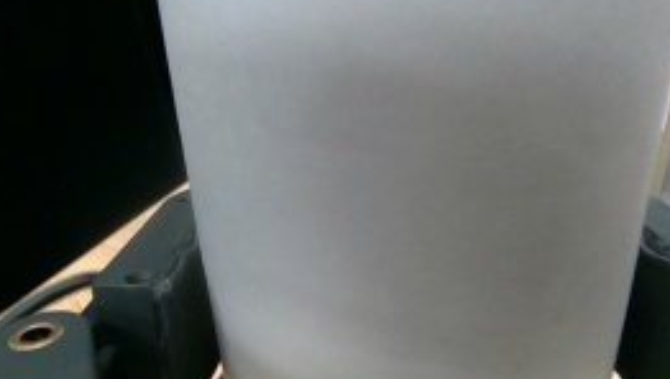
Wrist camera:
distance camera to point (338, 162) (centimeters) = 5
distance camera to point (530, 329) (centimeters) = 6
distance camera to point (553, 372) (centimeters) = 6
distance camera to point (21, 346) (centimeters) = 7
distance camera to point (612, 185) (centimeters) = 6
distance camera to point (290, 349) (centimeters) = 6
